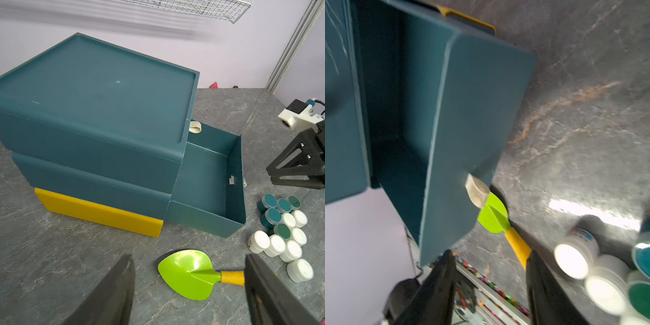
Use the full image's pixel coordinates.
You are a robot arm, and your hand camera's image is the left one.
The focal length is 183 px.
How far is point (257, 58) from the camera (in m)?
0.790
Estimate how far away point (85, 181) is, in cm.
23.8
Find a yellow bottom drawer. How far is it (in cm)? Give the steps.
Position in the image: (99, 211)
Endpoints: (39, 198), (160, 229)
Size in pixels = sqrt((160 - 39)^2 + (229 - 198)^2) = 125 px
Physical size ≈ 19.4 cm
Depth = focal length * physical size / size in pixels = 183 * 19.4 / 125 = 28.4 cm
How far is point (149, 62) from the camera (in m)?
0.289
